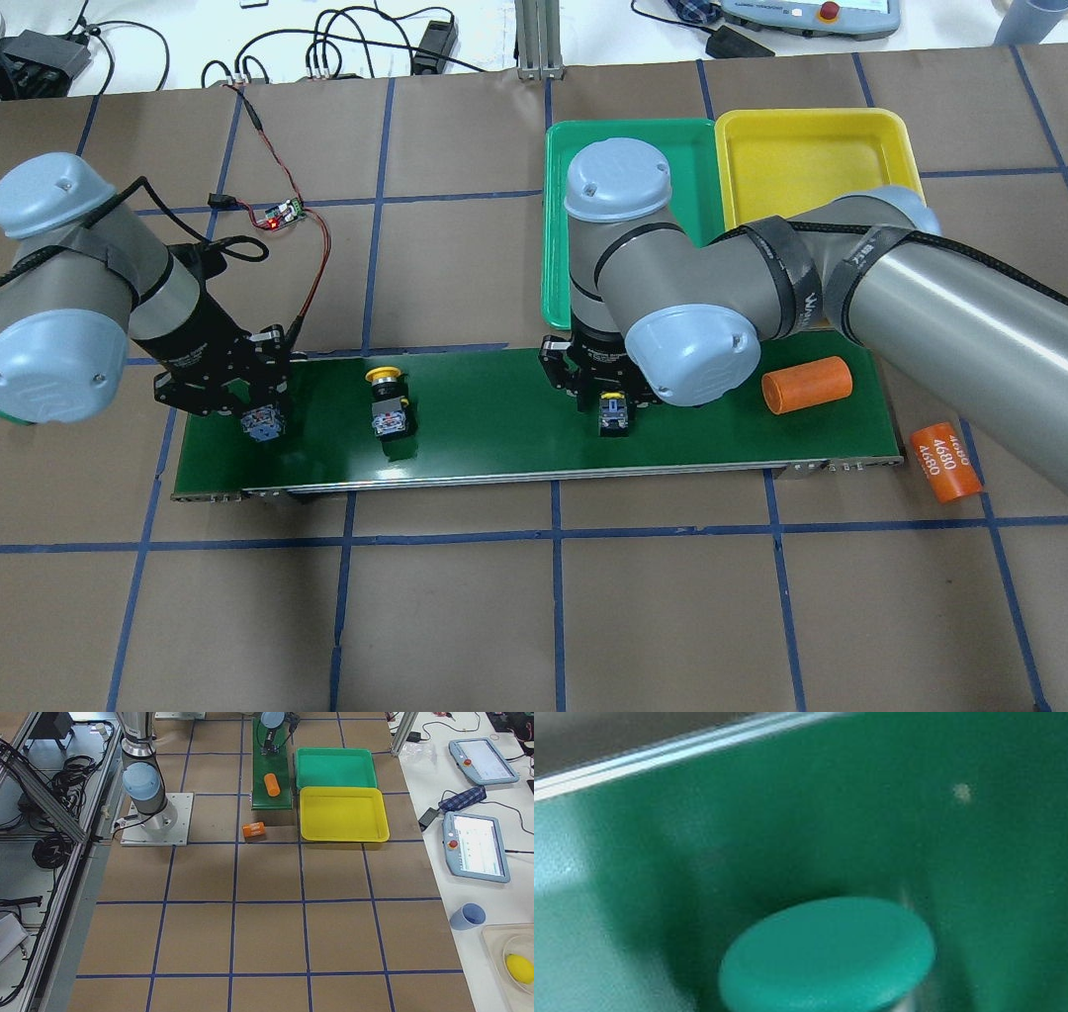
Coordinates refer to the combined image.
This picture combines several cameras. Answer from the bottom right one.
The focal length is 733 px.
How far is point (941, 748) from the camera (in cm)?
14.0
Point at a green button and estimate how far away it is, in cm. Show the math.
Pixel: (826, 962)
Edge pixels: (720, 992), (929, 936)
Size in the image = √((929 − 720)² + (992 − 936)²) = 216 px
Actual size ≈ 4.4 cm
Distance from the camera = focal length × actual size / size in the image = 733 × 4.4 / 216 = 14.9 cm
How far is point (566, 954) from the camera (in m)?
0.148
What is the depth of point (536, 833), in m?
0.139
